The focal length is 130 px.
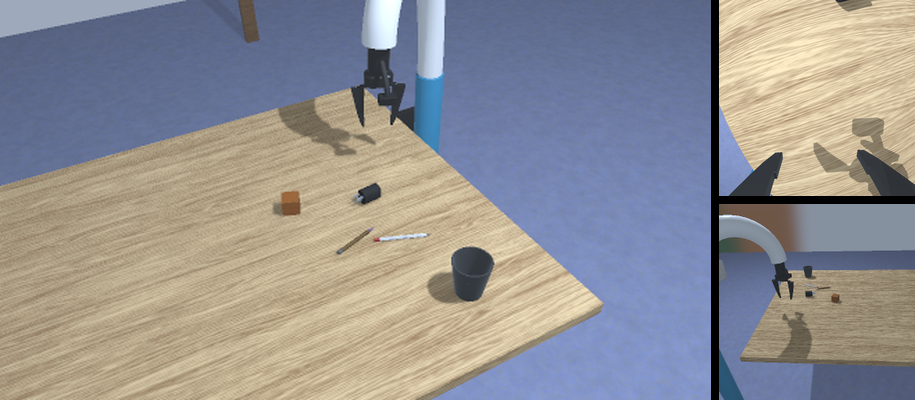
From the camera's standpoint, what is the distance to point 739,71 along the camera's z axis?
0.164 m

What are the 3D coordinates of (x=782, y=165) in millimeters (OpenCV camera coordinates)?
(-55, 109, 193)

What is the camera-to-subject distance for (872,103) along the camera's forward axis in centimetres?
19.0

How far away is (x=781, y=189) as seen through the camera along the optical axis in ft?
0.665

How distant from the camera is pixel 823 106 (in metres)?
0.183

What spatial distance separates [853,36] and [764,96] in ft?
0.489

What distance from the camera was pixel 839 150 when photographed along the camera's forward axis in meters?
0.198

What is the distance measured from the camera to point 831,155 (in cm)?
19.8

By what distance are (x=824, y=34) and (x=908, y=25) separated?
0.160 metres

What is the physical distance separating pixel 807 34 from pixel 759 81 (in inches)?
3.58

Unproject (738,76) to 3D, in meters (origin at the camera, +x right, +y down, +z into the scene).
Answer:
(-0.111, -0.030, 0.165)

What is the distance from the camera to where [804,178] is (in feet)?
0.662

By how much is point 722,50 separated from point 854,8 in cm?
20.6

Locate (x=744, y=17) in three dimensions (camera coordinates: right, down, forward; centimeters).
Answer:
(-10.4, -11.9, 15.0)

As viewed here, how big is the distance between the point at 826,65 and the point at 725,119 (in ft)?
4.226

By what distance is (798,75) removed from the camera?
0.567 ft

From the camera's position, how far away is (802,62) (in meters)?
0.171
